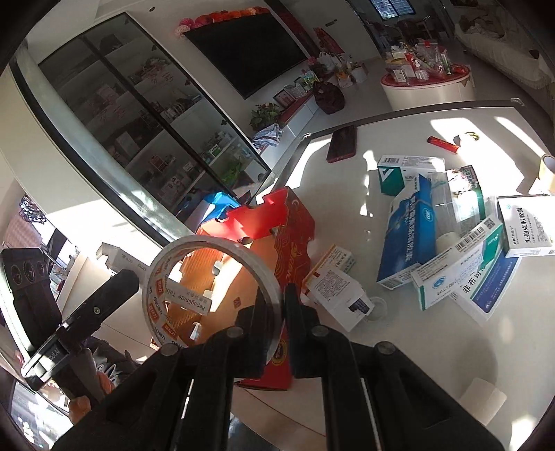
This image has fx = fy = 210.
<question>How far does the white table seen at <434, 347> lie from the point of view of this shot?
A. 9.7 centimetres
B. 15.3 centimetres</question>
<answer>B. 15.3 centimetres</answer>
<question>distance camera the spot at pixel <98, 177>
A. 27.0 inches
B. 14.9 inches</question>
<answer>A. 27.0 inches</answer>
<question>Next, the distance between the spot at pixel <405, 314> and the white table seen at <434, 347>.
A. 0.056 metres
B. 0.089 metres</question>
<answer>A. 0.056 metres</answer>
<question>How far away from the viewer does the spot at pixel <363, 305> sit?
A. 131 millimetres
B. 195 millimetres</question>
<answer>B. 195 millimetres</answer>
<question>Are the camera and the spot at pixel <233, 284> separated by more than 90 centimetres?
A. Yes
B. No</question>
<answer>B. No</answer>
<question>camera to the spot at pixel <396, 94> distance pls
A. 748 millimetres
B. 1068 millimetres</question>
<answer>B. 1068 millimetres</answer>
